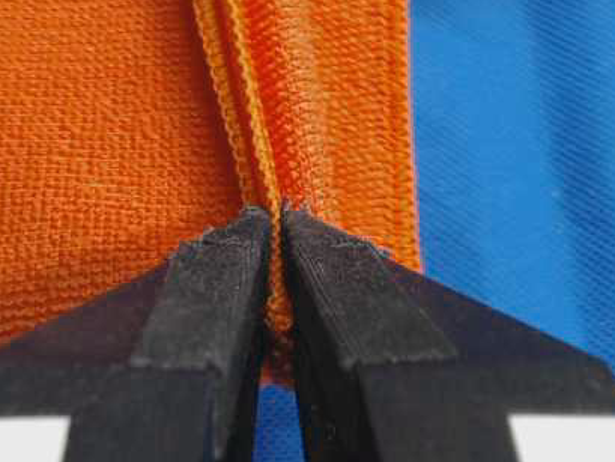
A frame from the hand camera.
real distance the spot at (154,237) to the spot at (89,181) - 16 mm
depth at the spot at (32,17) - 185 mm
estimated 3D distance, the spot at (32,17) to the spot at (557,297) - 116 mm
